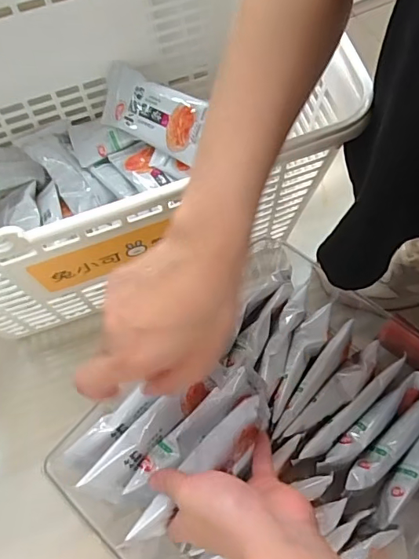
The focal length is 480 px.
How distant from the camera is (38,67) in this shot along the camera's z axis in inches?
21.41

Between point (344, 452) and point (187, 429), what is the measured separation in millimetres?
144

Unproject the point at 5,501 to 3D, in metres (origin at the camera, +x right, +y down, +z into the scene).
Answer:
(-0.198, 0.217, 0.485)

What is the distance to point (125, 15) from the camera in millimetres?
526

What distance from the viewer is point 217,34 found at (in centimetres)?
57.3

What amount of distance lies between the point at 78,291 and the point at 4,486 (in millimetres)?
209

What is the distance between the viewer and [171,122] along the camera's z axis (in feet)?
1.79

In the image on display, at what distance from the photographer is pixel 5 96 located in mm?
560

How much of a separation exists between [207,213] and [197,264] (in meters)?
0.03

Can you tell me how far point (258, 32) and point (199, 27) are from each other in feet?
1.01

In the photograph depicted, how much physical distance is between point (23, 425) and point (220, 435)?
0.26 metres

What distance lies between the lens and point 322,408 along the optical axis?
43.3 centimetres

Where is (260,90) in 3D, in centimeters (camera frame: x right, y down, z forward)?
(3.2, -11.4, 29.1)

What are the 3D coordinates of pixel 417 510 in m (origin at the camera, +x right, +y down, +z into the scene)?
(0.175, 0.193, 0.400)

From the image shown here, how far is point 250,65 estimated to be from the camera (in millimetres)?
292

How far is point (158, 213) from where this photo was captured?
385mm

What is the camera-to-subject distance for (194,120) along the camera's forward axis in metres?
0.53
